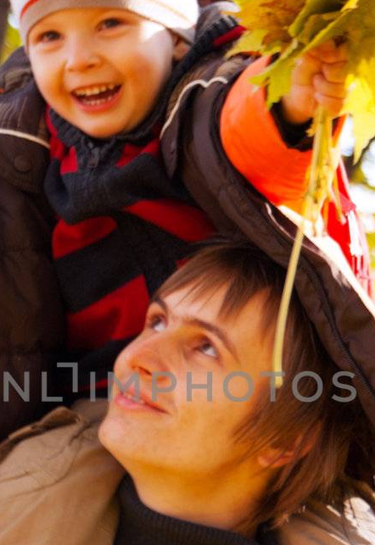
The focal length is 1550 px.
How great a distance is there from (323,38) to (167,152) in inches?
19.7

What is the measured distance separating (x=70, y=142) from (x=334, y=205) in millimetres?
487

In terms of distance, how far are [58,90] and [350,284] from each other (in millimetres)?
673

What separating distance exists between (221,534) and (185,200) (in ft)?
1.86

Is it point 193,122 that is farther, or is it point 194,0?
point 194,0

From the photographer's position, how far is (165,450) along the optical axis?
90.0 inches

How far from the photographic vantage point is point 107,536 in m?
2.34

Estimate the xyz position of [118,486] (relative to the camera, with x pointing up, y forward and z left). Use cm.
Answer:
(-33, 239, 11)

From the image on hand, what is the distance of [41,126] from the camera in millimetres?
2649

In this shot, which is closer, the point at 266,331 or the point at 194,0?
the point at 266,331

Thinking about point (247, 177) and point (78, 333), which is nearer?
point (247, 177)

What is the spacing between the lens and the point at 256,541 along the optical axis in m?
2.39

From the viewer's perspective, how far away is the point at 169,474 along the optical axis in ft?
7.66

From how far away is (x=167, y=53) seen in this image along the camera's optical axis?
271 cm

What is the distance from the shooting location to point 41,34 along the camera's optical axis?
9.13ft

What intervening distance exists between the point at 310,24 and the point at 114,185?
56 cm

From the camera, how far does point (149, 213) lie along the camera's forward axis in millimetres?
2534

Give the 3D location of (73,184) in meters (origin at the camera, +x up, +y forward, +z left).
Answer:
(0.14, 2.50, 0.18)

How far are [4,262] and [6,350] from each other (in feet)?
0.47

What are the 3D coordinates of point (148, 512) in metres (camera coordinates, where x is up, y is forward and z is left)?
(-0.36, 2.34, 0.06)

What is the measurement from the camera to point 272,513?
2379mm
